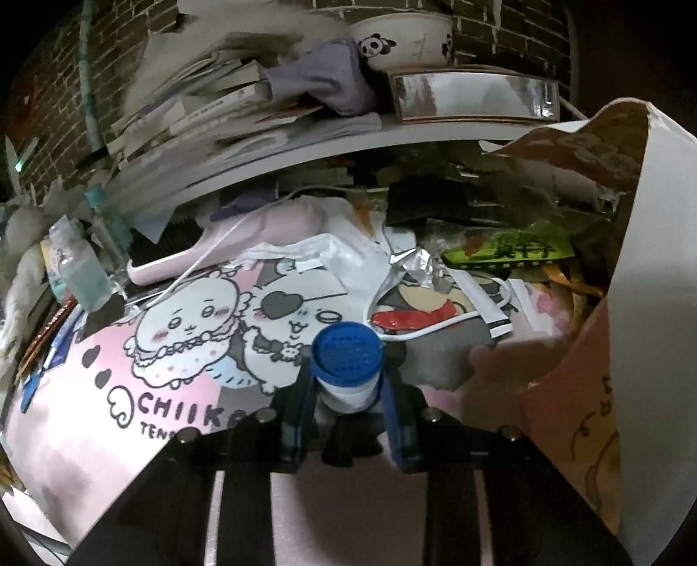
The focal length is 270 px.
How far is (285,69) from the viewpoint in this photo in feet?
0.633

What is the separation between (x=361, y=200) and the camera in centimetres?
25.3

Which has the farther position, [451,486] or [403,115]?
[403,115]

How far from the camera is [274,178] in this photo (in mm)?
243

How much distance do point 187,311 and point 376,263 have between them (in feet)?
0.497

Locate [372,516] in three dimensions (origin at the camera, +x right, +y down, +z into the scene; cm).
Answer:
(1.0, 9.3, 8.3)

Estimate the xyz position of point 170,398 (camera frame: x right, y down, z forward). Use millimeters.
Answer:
(-109, 63, 129)

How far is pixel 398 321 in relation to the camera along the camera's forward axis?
0.158m

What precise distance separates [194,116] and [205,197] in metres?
0.099

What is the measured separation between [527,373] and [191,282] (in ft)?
0.863

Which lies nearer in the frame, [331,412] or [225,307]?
[331,412]

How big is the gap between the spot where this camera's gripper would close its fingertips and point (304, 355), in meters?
0.033

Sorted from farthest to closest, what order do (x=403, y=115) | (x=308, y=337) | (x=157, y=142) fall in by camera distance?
(x=157, y=142)
(x=403, y=115)
(x=308, y=337)

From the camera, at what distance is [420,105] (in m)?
0.173

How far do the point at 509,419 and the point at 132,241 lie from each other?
334 millimetres

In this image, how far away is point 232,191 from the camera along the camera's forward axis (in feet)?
0.776

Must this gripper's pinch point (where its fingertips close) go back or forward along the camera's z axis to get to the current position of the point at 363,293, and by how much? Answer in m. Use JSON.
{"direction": "forward", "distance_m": 0.048}

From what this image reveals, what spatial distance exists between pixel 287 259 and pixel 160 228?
12.2 cm

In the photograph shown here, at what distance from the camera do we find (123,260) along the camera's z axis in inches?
8.29

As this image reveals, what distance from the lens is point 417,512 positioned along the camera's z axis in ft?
0.270

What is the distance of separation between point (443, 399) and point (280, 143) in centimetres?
21.0

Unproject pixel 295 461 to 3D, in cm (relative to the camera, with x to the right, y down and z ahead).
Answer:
(-1.5, 4.8, 6.5)

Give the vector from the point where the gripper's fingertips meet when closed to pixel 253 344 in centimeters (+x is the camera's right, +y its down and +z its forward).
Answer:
(-6.0, -0.6, 2.8)

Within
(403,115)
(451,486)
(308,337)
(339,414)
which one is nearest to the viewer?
(451,486)

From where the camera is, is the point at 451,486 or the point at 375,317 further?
the point at 375,317

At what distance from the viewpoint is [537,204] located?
15.4cm

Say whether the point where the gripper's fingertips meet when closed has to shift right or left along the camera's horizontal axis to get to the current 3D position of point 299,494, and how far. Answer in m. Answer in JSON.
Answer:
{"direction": "left", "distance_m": 0.023}
